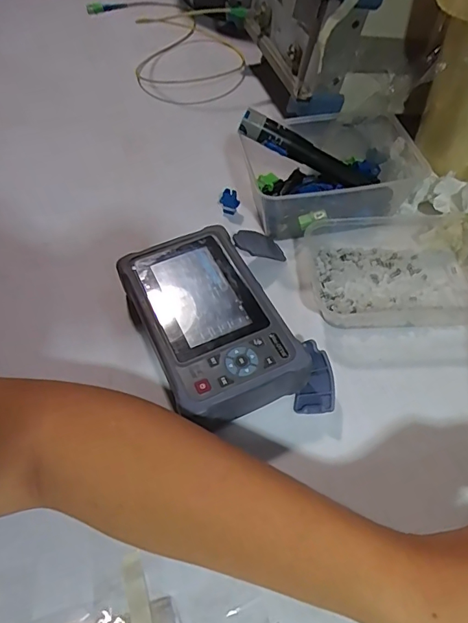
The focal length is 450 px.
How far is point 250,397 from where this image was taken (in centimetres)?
34.3

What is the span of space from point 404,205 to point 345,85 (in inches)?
5.78

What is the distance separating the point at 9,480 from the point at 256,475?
14.1 cm

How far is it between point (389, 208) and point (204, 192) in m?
0.44

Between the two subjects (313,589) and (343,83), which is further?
(343,83)

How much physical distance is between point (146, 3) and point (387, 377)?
833mm

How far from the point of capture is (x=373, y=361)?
0.40 metres

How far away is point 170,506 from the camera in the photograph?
0.802ft

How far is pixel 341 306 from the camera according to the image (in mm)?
422

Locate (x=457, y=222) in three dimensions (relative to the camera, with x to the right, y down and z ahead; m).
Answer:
(0.224, -0.089, 0.453)

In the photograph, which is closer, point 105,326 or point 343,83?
point 105,326

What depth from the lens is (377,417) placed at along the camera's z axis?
1.200ft

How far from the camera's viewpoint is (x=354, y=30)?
0.45m

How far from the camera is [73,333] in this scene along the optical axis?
42.1cm

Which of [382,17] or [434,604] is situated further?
[382,17]

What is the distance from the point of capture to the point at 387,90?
513 millimetres

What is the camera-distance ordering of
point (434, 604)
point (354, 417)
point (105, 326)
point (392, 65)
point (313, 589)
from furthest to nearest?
point (392, 65) → point (105, 326) → point (354, 417) → point (313, 589) → point (434, 604)

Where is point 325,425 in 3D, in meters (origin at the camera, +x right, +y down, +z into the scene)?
(0.073, 0.092, 0.362)

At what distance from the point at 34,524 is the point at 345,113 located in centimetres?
51.4

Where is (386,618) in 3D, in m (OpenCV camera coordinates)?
(0.069, 0.139, 0.206)

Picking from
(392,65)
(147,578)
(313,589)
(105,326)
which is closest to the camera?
(313,589)

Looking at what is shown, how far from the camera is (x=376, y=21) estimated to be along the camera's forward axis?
44.7 cm

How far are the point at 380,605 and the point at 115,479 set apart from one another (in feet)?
0.49
